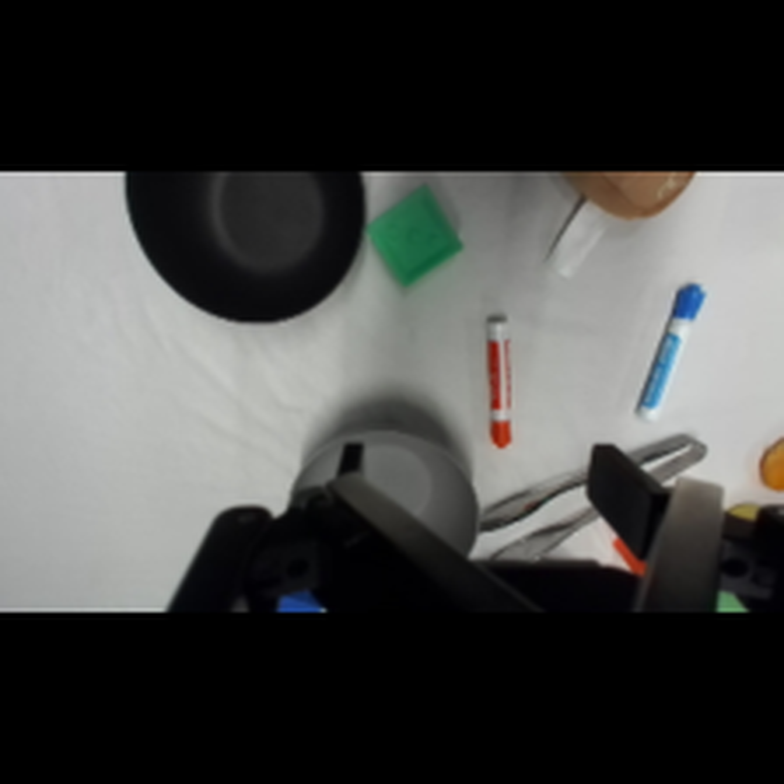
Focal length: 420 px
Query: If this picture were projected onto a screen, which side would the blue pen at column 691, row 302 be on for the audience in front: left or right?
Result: right
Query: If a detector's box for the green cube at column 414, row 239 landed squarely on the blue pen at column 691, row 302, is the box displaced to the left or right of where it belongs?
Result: right
